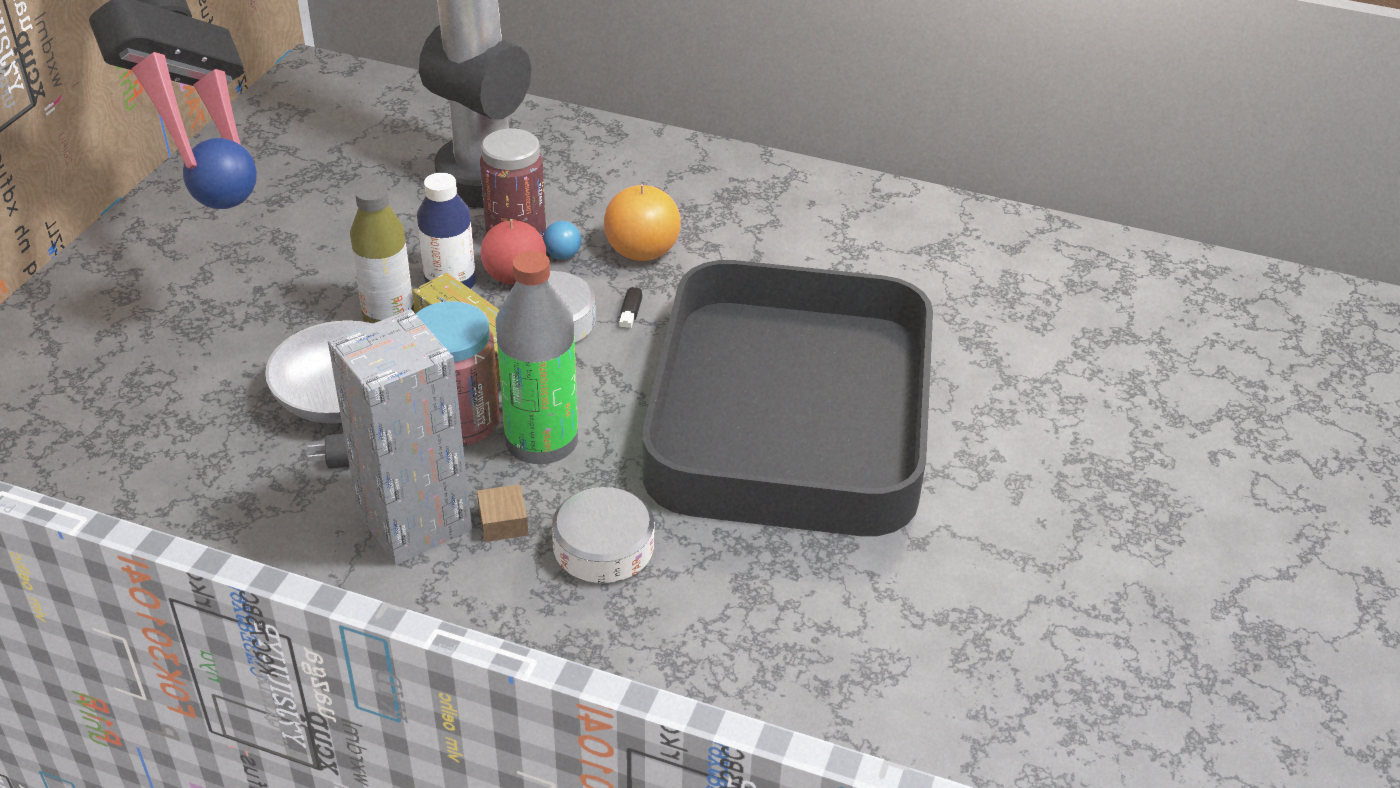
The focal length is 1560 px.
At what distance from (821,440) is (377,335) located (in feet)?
1.393

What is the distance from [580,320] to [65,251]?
556 mm

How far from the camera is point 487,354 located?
4.459 feet

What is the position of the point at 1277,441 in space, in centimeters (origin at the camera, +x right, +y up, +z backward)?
(53.3, -4.4, -144.0)

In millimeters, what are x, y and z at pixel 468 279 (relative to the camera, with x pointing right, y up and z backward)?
(-233, 115, -1572)

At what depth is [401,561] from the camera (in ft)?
4.274

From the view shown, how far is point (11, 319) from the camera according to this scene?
152.9 cm

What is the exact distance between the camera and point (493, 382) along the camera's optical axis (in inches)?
54.63

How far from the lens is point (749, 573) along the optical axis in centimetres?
130.4

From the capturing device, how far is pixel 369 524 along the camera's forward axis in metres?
1.323

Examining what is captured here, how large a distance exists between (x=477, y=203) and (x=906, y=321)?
483mm

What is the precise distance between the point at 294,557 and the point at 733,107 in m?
0.814

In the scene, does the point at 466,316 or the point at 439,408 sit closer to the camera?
the point at 439,408

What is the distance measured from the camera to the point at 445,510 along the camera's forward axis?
1.299 m

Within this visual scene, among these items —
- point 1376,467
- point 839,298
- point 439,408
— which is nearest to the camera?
point 439,408

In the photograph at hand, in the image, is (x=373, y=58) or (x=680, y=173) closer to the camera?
(x=680, y=173)

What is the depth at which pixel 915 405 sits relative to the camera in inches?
57.53
